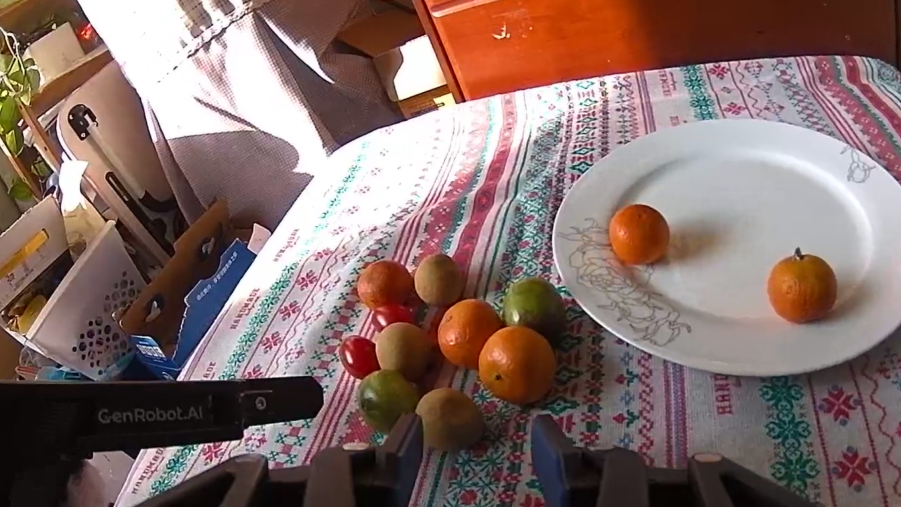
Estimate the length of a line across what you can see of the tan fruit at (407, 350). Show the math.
Actual span: about 2.8 cm
Endpoints: (376, 338), (430, 359)
Span in the image = sqrt((430 - 376)^2 + (359 - 338)^2) = 58 px
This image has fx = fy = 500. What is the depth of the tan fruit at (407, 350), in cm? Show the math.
Depth = focal length * actual span / span in the image = 500 * 2.8 / 58 = 24.1 cm
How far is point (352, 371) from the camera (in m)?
0.25
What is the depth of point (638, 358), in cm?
20.2
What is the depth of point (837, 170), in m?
0.22
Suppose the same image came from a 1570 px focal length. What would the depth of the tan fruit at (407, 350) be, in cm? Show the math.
Depth = focal length * actual span / span in the image = 1570 * 2.8 / 58 = 75.8 cm
